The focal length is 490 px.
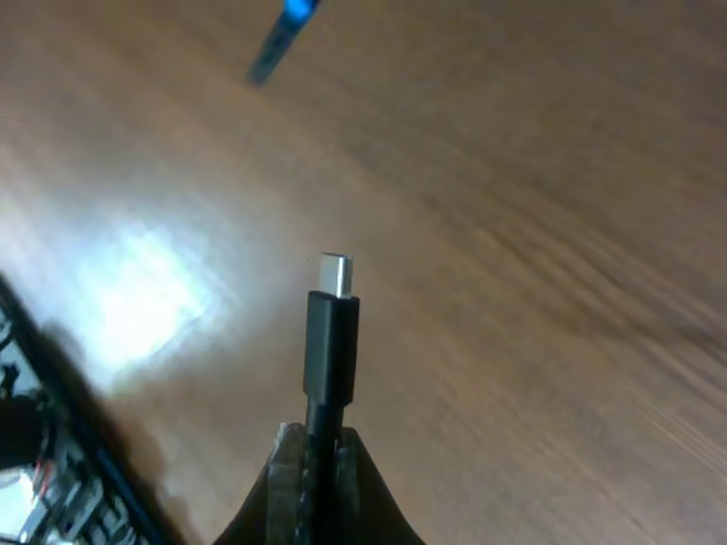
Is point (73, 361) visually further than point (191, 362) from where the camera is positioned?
Yes

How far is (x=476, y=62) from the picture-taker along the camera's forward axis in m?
0.315

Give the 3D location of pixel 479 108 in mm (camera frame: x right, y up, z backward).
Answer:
(72, 102, -311)

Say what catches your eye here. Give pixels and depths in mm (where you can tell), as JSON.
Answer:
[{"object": "plug", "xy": [333, 324], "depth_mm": 85}, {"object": "phone", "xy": [290, 32]}]

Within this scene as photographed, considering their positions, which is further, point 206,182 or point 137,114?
point 137,114

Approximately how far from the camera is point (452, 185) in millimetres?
312

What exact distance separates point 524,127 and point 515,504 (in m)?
0.217

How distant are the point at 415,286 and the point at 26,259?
0.414m

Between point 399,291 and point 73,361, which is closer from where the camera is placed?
point 399,291

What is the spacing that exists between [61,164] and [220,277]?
24.4 cm

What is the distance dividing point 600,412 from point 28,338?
48.1cm

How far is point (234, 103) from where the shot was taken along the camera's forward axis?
0.391m

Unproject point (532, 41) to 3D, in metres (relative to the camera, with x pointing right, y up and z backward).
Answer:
(0.102, 0.140, -0.303)

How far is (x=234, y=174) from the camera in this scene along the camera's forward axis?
38.2cm

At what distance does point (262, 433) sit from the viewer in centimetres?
34.7

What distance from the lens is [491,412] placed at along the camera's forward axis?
289mm

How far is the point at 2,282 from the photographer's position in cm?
49.1

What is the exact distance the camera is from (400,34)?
13.31 inches
